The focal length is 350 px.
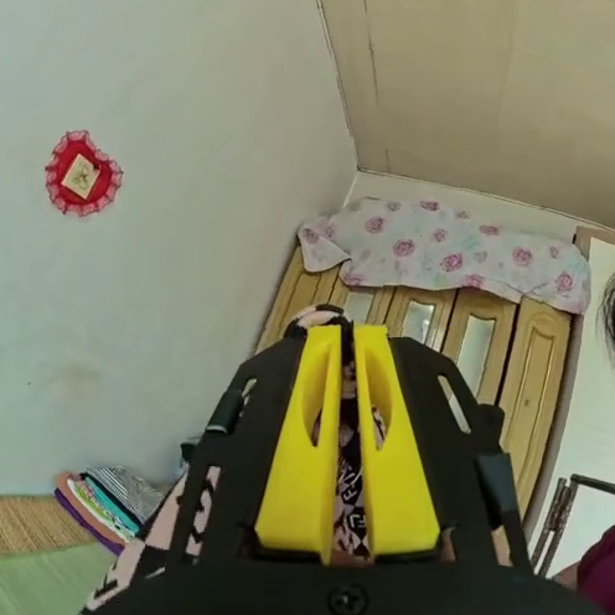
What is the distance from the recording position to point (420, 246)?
2.028 m

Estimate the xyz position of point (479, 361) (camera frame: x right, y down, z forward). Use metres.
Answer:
(0.985, 0.302, 1.842)

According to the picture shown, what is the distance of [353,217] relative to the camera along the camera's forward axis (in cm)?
224.4

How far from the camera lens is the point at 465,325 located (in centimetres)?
191.6

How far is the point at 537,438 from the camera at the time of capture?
1.592 m

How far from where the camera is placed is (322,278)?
223.0 cm

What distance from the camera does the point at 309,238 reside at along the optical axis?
2.247 meters

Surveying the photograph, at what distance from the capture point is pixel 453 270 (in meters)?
1.903

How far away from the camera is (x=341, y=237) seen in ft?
7.312

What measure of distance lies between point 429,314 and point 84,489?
1940 mm

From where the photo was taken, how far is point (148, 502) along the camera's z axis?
3.602ft

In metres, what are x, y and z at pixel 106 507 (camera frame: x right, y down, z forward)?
(-0.721, 0.669, 0.987)

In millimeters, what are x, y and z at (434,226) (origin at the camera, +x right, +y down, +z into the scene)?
(774, -513, 2049)
